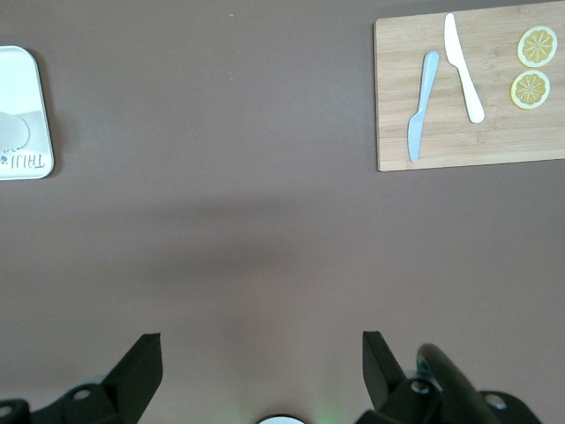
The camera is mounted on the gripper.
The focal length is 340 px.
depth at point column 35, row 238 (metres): 0.636
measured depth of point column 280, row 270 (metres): 0.627
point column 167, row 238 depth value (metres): 0.625
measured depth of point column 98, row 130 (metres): 0.594
